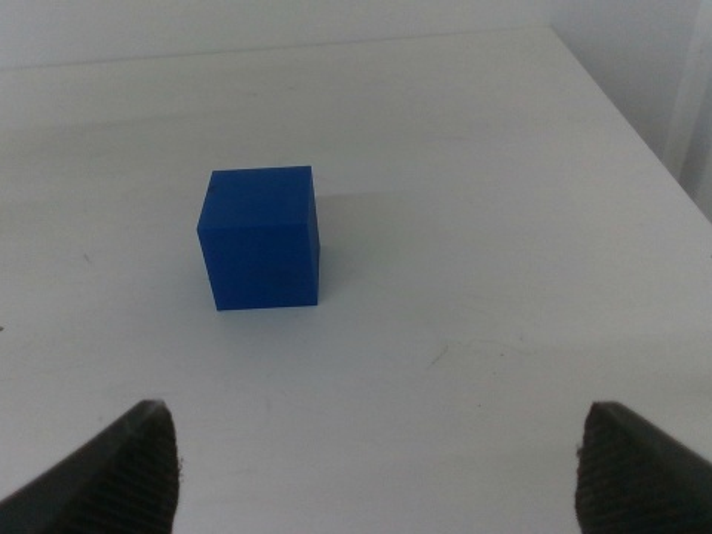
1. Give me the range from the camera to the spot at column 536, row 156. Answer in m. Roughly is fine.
0.43 meters
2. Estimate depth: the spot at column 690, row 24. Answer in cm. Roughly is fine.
62 centimeters
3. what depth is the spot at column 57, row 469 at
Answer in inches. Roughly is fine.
4 inches
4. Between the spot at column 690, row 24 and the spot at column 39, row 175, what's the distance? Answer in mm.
566 millimeters
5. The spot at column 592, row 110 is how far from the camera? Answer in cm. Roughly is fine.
48 centimeters
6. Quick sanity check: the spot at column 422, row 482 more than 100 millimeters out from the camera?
yep
